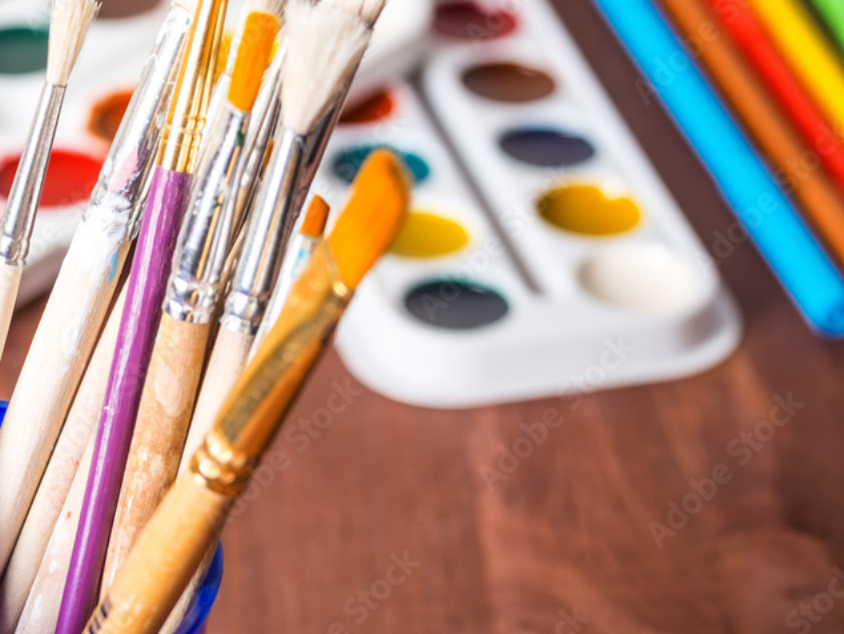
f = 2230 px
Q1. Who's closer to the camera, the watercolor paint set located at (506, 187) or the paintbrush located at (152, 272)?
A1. paintbrush

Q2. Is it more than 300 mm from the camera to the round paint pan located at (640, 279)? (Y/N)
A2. Y.

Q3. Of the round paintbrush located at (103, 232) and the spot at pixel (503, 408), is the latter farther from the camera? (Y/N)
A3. Y.

